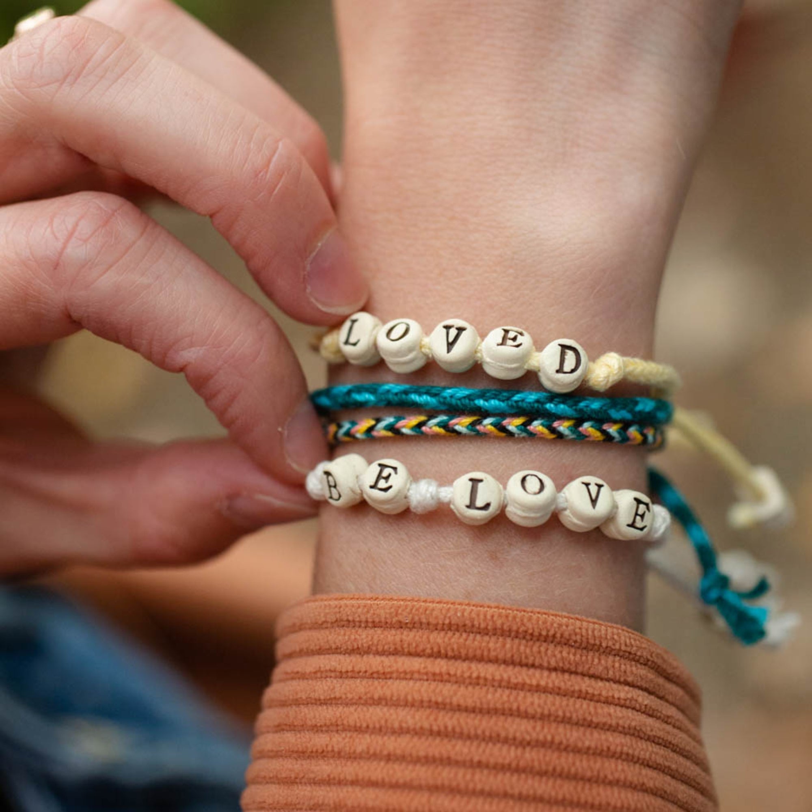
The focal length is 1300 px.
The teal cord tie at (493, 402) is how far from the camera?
198 millimeters
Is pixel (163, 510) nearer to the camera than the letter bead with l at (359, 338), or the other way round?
the letter bead with l at (359, 338)
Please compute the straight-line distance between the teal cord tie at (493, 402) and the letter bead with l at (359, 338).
25 millimeters
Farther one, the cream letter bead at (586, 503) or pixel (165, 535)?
pixel (165, 535)
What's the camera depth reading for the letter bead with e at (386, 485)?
198 millimeters
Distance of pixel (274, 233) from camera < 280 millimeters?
yes
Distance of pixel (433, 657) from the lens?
190 millimeters
